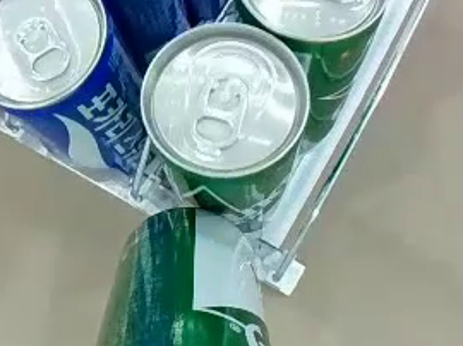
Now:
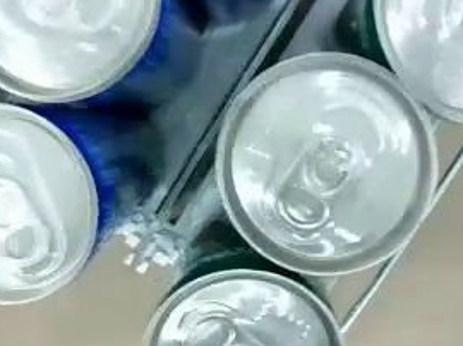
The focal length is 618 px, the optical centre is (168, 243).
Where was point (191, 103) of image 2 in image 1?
hidden
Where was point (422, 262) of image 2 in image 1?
[400, 220]
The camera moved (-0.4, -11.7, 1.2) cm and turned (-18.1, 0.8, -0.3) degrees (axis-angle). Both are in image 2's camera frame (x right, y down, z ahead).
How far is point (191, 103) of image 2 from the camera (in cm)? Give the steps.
In image 1: hidden, so can't triangulate
Estimated depth ≈ 27.4 cm
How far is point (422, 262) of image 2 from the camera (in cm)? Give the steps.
In image 1: (400, 220)
Lens distortion: too large to triangulate
Estimated depth ≈ 28.0 cm
